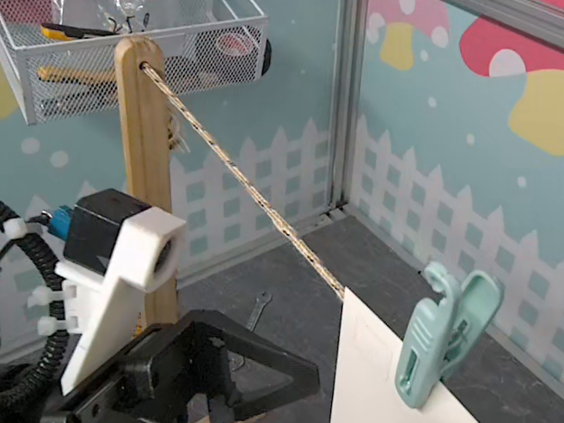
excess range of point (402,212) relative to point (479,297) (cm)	76.6
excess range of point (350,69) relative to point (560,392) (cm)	19.0
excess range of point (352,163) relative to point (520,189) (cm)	30.3
